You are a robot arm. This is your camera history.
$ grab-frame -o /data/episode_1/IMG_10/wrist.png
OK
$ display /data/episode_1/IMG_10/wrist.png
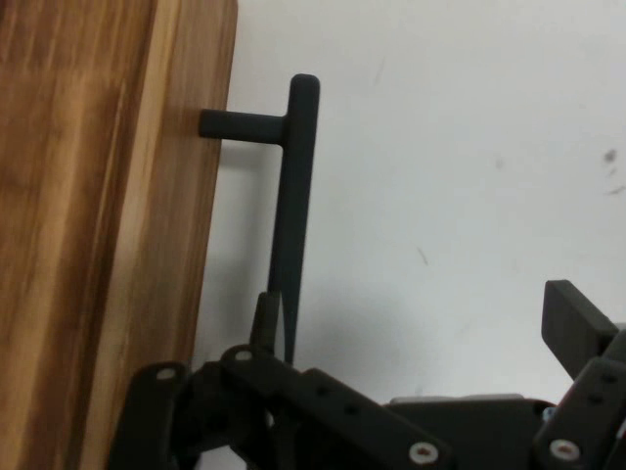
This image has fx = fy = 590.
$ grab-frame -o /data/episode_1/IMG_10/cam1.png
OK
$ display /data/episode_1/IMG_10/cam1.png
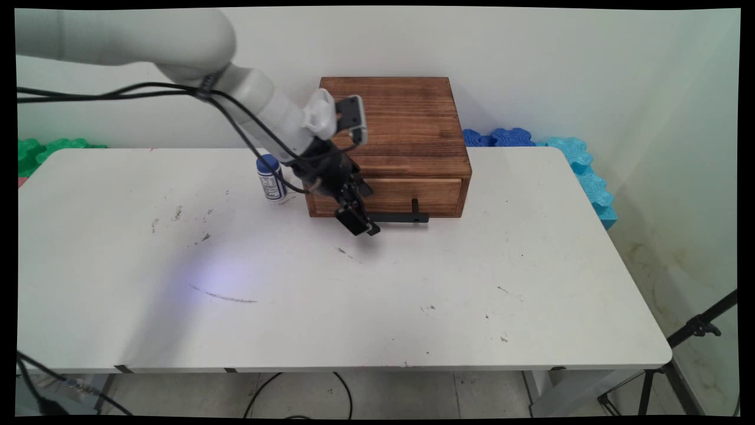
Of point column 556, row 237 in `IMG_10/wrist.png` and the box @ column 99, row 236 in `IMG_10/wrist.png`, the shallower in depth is the box @ column 99, row 236 in `IMG_10/wrist.png`.
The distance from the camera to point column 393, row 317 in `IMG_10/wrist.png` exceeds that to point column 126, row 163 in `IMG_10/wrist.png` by 10 cm.
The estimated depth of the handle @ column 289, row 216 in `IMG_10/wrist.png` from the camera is 27 cm.
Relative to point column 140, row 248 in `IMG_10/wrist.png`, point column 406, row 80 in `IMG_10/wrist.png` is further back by 13 cm.
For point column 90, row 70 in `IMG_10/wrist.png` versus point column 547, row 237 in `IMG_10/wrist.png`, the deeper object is point column 547, row 237 in `IMG_10/wrist.png`.
